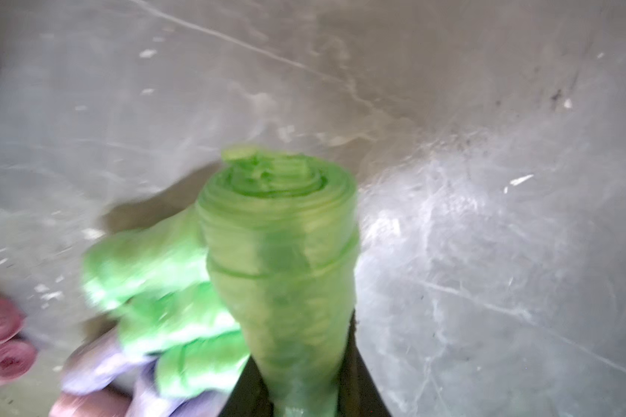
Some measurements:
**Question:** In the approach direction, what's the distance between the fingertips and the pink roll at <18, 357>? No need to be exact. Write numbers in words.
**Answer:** four inches

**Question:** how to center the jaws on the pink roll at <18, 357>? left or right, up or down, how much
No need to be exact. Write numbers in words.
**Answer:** eleven inches left, six inches down

